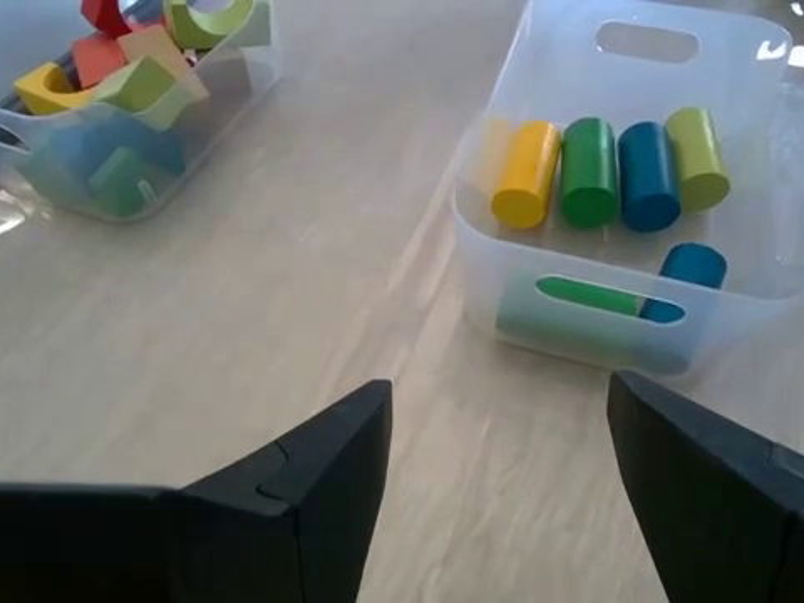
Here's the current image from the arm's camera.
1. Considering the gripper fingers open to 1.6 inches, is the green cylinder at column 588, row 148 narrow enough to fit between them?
Yep
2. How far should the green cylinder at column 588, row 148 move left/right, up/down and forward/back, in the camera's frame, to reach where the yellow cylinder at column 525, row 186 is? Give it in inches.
Left 1.5 inches, down 1.0 inches and back 0.6 inches
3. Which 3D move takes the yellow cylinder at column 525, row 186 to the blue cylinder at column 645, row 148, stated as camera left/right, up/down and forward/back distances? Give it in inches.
Right 2.7 inches, up 1.0 inches and forward 0.6 inches
